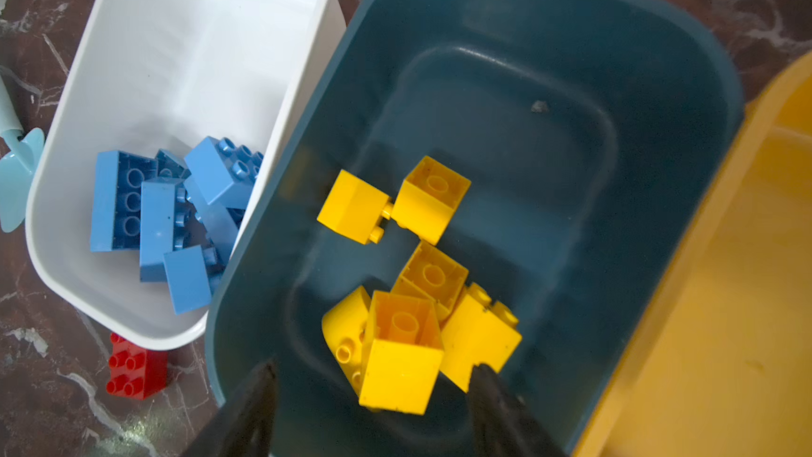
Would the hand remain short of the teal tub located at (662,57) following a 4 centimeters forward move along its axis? yes
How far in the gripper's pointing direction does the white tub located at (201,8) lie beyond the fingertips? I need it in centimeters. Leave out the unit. 23.4
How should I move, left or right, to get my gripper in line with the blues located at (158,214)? left
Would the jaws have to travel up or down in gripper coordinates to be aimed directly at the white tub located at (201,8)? up
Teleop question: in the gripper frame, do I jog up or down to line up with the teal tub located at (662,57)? up
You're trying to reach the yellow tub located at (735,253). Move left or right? right
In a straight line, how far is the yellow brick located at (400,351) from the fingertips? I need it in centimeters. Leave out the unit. 5.4
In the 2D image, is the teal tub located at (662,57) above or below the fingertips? above
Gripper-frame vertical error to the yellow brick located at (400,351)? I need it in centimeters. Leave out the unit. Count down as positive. +3.6
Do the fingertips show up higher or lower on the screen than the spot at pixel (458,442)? higher
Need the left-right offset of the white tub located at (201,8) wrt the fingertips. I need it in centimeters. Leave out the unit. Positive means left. +13.1
